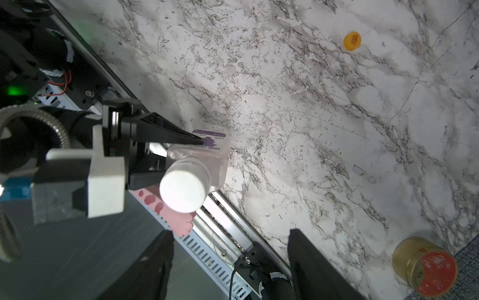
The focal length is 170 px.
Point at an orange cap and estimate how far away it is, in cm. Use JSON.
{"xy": [352, 41], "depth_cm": 32.0}
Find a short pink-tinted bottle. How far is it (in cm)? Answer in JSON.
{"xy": [207, 148], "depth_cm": 20.3}
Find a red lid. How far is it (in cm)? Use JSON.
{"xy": [425, 264], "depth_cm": 33.4}
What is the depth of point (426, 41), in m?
0.330
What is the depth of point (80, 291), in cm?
35.6
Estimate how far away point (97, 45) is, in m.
0.310
